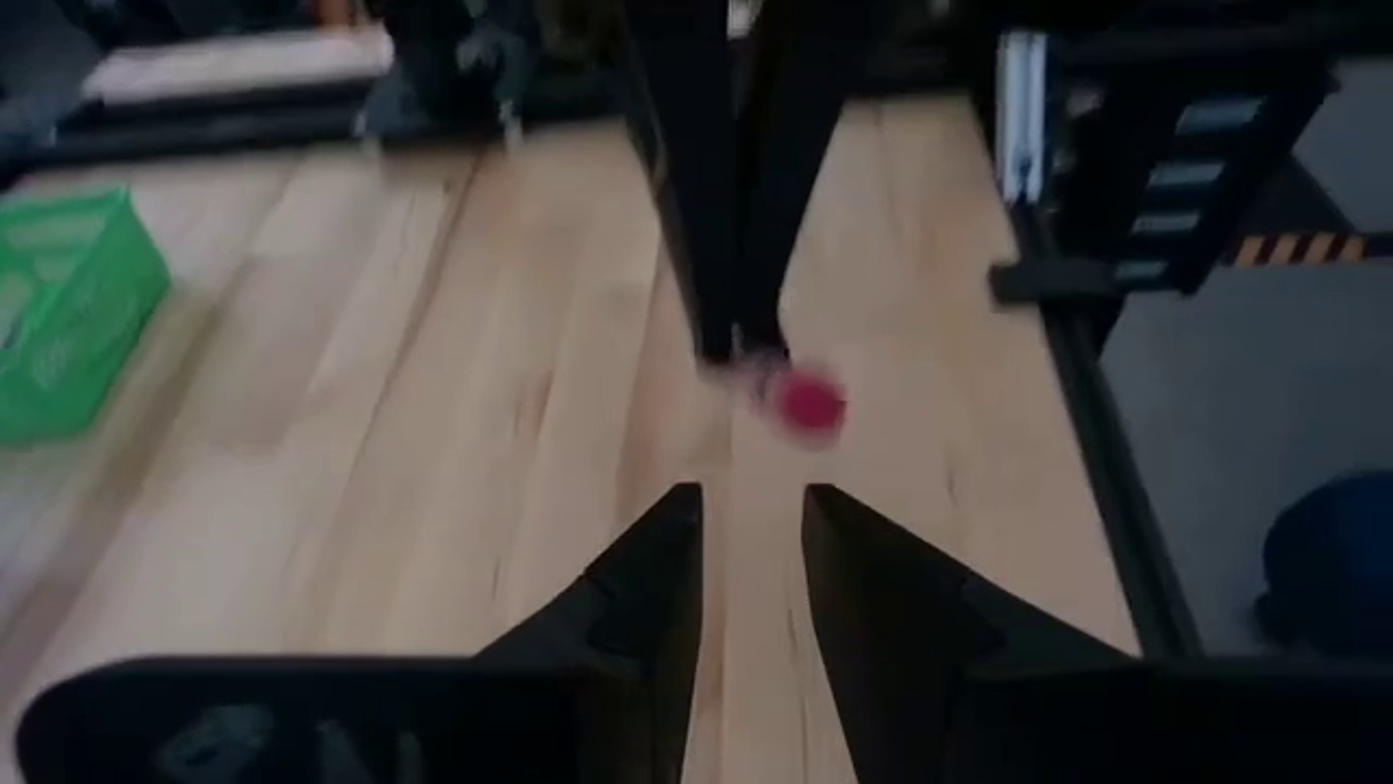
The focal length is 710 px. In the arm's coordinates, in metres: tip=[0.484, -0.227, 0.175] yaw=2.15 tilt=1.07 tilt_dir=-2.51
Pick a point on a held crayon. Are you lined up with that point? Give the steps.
Held crayon: pixel (810, 403)
Where the gripper would land if it went straight down: (767, 521)
Offset right in the image ~ 0.007 m
Offset up in the image ~ 0.001 m
Image right, in the arm's axes = (cos(yaw), sin(yaw)) = (cos(2.15), sin(2.15)) = (-0.547, 0.837)
Image up, in the arm's axes = (-sin(yaw), cos(yaw)) = (-0.837, -0.547)
Move = offset right * image right + offset up * image up = 0.007 * (-0.547, 0.837) + 0.001 * (-0.837, -0.547) = (-0.005, 0.005) m
Target = tip + move = (0.484, -0.227) + (-0.005, 0.005) = (0.479, -0.222) m
Length of the move = sqrt((-0.005)**2 + 0.005**2) = 0.007 m
Lined up (within 0.02 m)? 0.007 < 0.02, so yes
